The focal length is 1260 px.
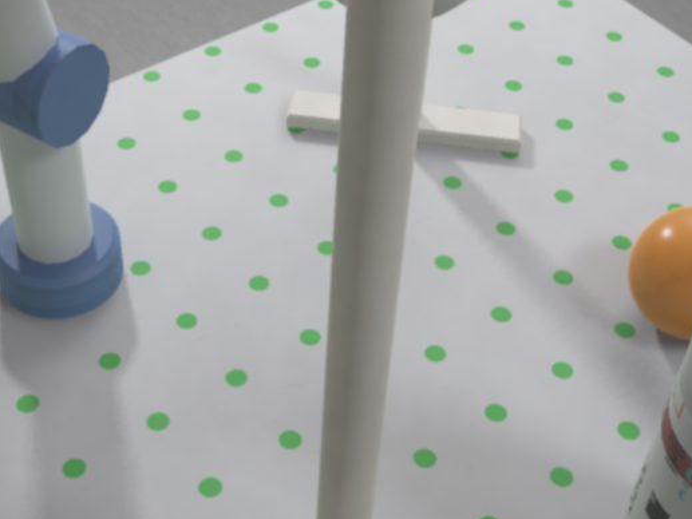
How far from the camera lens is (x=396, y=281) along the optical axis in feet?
1.306

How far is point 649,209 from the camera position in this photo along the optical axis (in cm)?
82.5

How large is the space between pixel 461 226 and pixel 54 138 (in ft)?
0.926

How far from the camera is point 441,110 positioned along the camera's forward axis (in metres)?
0.865

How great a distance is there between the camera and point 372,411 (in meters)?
0.442

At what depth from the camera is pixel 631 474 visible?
68.1cm

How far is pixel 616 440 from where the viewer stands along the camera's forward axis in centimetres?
69.6

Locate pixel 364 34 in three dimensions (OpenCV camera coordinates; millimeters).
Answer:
(5, -58, 324)

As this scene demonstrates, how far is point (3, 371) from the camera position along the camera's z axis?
0.708 metres

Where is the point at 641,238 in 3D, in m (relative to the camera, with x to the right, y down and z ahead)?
(0.171, -0.012, 0.730)

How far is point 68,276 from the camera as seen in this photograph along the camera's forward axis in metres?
0.713

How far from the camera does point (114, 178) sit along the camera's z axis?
0.820 metres

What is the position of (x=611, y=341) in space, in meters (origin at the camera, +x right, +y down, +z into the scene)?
(0.156, 0.048, 0.745)
